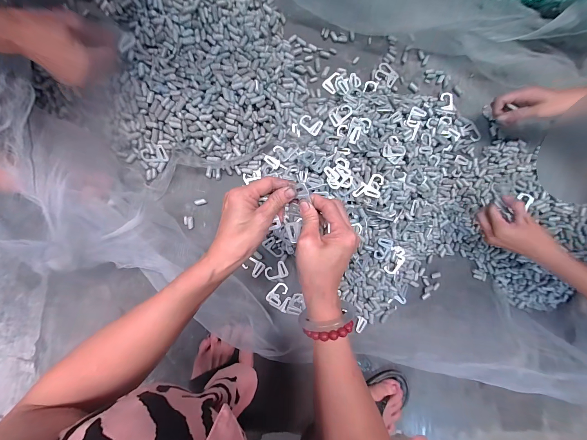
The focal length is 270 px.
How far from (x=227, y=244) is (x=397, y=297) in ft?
1.320

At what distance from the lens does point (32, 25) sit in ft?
1.010

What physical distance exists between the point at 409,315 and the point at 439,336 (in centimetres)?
6.2

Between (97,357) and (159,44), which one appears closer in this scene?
(97,357)

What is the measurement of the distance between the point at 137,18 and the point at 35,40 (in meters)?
0.199

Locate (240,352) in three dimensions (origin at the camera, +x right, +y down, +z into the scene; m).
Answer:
(-0.091, 0.229, 0.456)

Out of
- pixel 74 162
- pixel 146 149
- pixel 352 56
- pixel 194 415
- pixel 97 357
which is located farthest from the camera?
pixel 352 56

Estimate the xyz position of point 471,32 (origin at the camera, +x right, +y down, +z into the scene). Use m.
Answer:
(0.340, -0.358, 0.505)

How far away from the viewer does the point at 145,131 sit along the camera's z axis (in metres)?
0.447

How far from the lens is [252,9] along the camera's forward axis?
47.5 centimetres

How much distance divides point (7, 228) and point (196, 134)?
13.40 inches

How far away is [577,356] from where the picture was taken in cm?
52.6

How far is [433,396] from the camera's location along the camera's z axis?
52.9 cm

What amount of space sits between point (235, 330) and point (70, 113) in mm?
457

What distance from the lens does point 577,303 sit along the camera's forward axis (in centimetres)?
55.5

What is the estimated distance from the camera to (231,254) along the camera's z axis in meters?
0.278

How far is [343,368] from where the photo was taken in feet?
0.914

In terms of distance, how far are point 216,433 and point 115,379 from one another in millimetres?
161

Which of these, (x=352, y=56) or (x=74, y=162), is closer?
(x=74, y=162)

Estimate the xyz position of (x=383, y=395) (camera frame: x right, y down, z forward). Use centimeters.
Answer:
(16.8, 32.8, 49.6)

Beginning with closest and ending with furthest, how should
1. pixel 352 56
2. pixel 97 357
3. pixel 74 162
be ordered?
pixel 97 357, pixel 74 162, pixel 352 56

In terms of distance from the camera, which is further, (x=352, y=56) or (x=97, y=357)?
(x=352, y=56)

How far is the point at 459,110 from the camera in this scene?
0.542 meters
